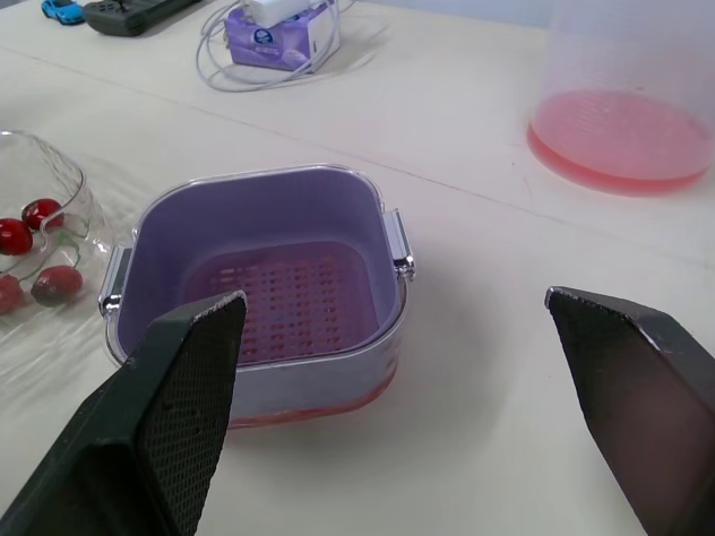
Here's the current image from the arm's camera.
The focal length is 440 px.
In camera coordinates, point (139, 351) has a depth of 6.7 centimetres.
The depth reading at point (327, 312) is 28.6 centimetres.
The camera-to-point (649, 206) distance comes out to 36.2 centimetres.
